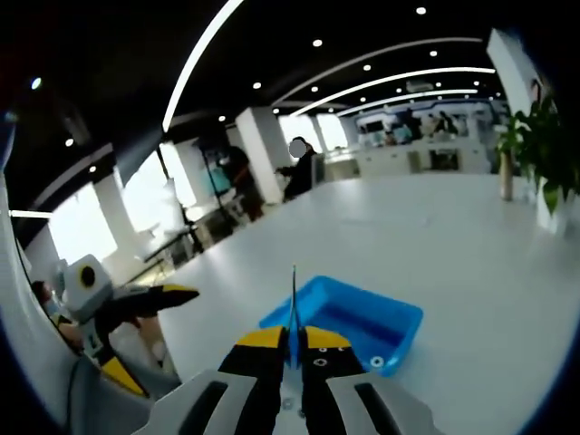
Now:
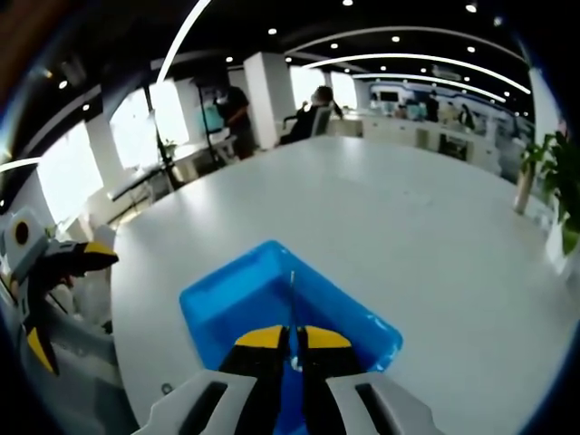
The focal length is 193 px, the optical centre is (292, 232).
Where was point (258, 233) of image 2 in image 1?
[297, 276]
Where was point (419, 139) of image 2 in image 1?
[411, 162]
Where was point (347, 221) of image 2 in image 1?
[366, 253]
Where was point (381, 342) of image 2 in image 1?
[409, 319]
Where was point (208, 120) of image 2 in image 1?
[216, 181]
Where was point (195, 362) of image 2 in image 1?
hidden
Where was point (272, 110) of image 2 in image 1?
[270, 164]
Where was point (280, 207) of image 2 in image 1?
[309, 253]
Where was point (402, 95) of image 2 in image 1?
[386, 121]
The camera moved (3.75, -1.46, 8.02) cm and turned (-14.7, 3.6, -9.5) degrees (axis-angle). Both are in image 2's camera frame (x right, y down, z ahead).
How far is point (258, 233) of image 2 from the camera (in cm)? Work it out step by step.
Same point in image 1: (297, 276)
Lens distortion: small
With the camera's turn undone = (297, 276) rotated by (14.7, -3.6, 9.5) degrees = (282, 225)
Disparity in x = 282 - 258 = 24 px
Pixels from centre = 282 - 292 = -10 px
Depth = (focal length * move right - pixels from centre * move ahead) / disparity = (193 * 3.75 - (-10) * 8.02) / 24 = (723.75 - (-80.2)) / 24 = 803.95 / 24 = 33.5 cm
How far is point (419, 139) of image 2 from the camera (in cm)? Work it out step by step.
Same point in image 1: (411, 162)
Lens distortion: too large to triangulate
Depth ≈ 194.9 cm
